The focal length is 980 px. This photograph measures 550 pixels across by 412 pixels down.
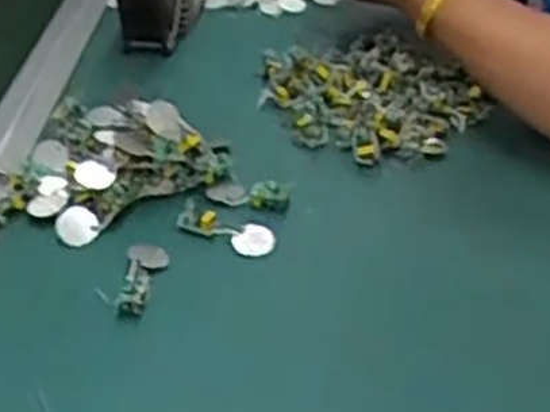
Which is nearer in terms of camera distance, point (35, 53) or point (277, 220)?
point (277, 220)

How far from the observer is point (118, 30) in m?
0.824

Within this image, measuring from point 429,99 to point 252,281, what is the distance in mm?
208

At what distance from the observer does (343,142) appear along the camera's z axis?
674mm

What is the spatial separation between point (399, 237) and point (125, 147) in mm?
183

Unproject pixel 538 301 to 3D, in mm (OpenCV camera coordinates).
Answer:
(145, 53, 556)

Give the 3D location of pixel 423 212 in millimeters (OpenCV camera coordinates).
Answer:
(93, 4, 623)

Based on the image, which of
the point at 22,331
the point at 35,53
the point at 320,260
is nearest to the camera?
the point at 22,331

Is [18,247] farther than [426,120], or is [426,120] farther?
[426,120]

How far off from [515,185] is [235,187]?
0.177 metres

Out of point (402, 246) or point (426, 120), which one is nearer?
point (402, 246)

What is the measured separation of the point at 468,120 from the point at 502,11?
0.257 ft

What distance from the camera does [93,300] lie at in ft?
1.801

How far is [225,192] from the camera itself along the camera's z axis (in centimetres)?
64.0

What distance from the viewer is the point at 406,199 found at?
2.079ft

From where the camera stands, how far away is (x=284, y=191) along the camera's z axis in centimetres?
61.9

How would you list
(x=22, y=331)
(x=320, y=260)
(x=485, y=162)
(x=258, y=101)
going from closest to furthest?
(x=22, y=331), (x=320, y=260), (x=485, y=162), (x=258, y=101)

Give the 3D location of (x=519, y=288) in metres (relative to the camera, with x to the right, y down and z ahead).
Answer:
(0.137, 0.046, 0.564)

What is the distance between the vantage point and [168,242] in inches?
23.30

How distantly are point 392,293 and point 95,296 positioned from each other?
173 mm

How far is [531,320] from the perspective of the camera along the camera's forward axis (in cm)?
54.8

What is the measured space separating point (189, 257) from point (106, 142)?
102 mm

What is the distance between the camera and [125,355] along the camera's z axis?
1.701 ft
